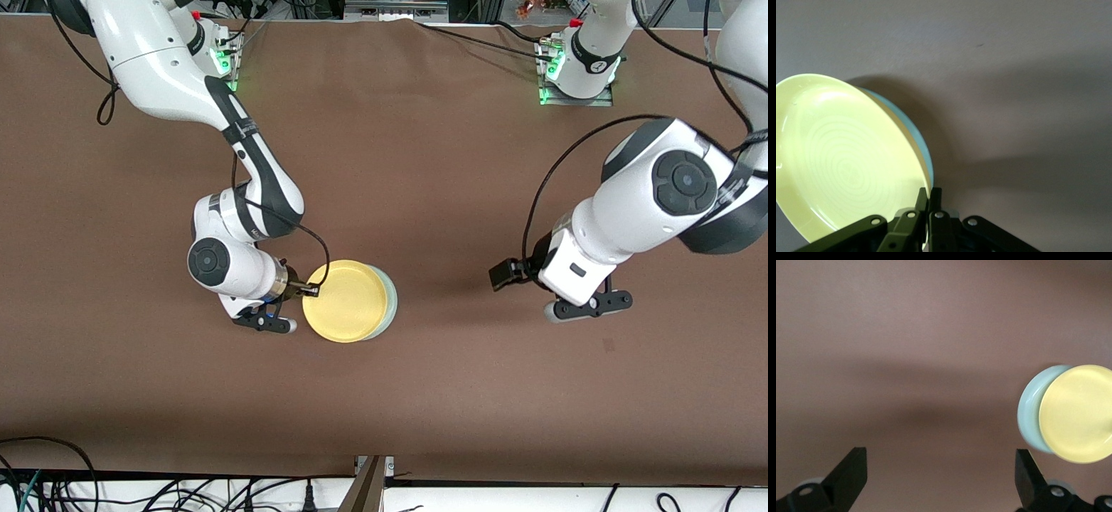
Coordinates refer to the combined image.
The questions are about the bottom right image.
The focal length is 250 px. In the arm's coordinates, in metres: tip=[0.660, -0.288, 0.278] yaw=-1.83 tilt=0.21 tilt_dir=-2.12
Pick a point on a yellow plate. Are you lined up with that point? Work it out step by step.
Yellow plate: pixel (1085, 413)
Where the gripper would land: (918, 371)
Error right in the image ≈ 0.287 m
Error up in the image ≈ -0.081 m
Image right, in the arm's axes = (cos(yaw), sin(yaw)) = (cos(-1.83), sin(-1.83)) = (-0.256, -0.967)
Image up, in the arm's axes = (-sin(yaw), cos(yaw)) = (0.967, -0.256)
Move = error right × image right + error up × image up = 0.287 × (-0.256, -0.967) + (-0.081) × (0.967, -0.256) = (-0.152, -0.257) m
New position = tip + move = (0.660, -0.288) + (-0.152, -0.257) = (0.508, -0.545) m
Length of the move = √((-0.152)² + (-0.257)²) = 0.299 m
Lined up (within 0.02 m)? 0.299 ≥ 0.02, so no
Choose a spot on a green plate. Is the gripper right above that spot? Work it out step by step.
Green plate: pixel (1031, 410)
Where the gripper would land: (918, 371)
Error right in the image ≈ 0.194 m
Error up in the image ≈ -0.076 m
Image right, in the arm's axes = (cos(yaw), sin(yaw)) = (cos(-1.83), sin(-1.83)) = (-0.256, -0.967)
Image up, in the arm's axes = (-sin(yaw), cos(yaw)) = (0.967, -0.256)
Move = error right × image right + error up × image up = 0.194 × (-0.256, -0.967) + (-0.076) × (0.967, -0.256) = (-0.123, -0.168) m
New position = tip + move = (0.660, -0.288) + (-0.123, -0.168) = (0.537, -0.456) m
Length of the move = √((-0.123)² + (-0.168)²) = 0.208 m
Lined up (within 0.02 m)? 0.208 ≥ 0.02, so no
